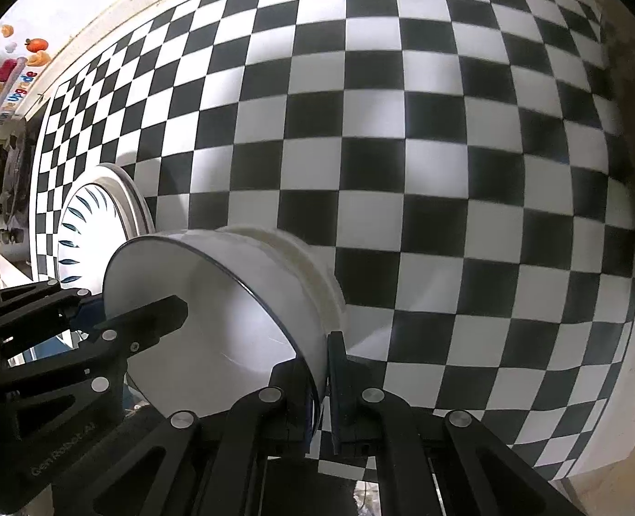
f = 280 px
Operator: Which of the spot at pixel (184, 372) or the spot at pixel (271, 40) is the shorter distance from the camera?
Robot: The spot at pixel (184, 372)
Operator: Give me the direct distance from the spot at pixel (271, 40) to the spot at pixel (547, 181). Measure in millimeters. No need to be exact.
Robot: Approx. 249 mm
Operator: How far into the scene is the spot at pixel (547, 181), counting from the camera, in millimeters? No need to be exact.
Robot: Approx. 147 mm
Operator: If you stretched a string from the spot at pixel (355, 262) straight to the spot at pixel (82, 306), how long would it be, in millimeters? No need to be exact.
Robot: Approx. 170 mm
